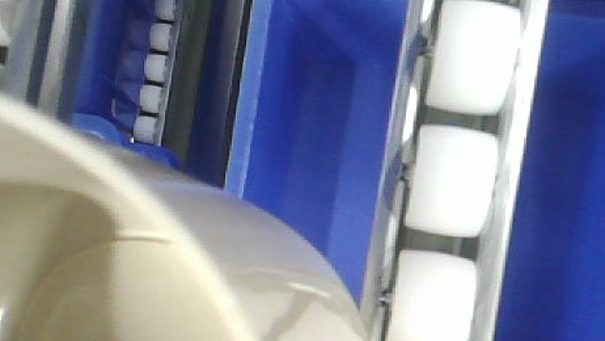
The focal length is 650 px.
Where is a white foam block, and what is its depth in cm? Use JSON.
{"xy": [477, 47], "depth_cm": 18.2}
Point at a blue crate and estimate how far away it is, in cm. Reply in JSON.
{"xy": [570, 311], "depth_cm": 60.6}
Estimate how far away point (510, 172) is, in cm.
18.7
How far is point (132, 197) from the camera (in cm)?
8.4
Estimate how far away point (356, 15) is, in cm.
57.7
